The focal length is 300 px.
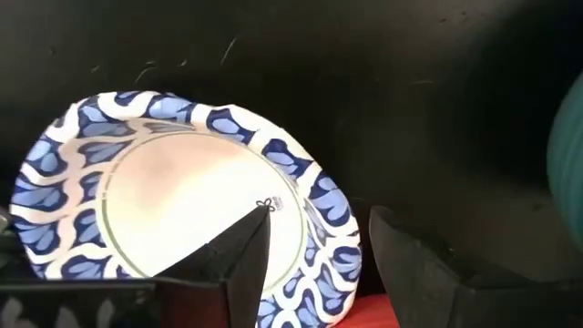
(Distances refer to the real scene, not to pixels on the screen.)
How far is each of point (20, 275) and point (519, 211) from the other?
0.998 ft

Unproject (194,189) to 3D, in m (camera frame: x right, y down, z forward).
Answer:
(-0.060, 0.014, 0.179)

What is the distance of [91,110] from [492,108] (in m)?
0.195

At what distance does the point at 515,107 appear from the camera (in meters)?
0.154

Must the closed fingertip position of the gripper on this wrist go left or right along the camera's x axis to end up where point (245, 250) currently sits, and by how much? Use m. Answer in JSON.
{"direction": "left", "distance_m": 0.022}

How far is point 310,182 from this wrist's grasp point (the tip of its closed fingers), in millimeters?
24

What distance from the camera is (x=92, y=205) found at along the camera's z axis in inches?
6.51

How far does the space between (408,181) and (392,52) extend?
0.245 ft

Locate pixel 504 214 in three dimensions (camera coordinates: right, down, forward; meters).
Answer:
(0.131, 0.030, 0.182)

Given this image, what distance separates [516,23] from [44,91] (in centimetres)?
25.2

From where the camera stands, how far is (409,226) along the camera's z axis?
8.6 centimetres

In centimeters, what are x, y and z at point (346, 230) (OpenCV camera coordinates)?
(2.5, 2.9, 13.8)

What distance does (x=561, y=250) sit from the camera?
0.627 feet

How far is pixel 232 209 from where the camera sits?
18.1 centimetres

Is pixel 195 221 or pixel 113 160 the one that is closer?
pixel 113 160

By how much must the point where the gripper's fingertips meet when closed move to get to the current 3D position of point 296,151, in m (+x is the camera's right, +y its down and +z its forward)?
(-0.009, -0.026, 0.017)

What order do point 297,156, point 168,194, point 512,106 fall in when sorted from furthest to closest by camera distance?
point 168,194, point 512,106, point 297,156

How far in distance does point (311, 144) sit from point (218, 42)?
73mm

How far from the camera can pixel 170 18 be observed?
14.8 centimetres

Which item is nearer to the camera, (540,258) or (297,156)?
(297,156)

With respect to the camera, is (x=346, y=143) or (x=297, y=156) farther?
(x=346, y=143)

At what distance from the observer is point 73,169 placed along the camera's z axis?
0.147 m

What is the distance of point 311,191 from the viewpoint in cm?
13.2

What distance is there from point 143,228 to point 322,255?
0.112 meters

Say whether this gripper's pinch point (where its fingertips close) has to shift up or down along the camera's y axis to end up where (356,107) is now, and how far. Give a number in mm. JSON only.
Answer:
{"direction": "up", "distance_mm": 51}

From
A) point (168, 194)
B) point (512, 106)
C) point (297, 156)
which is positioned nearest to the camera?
point (297, 156)

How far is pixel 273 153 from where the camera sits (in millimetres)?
126
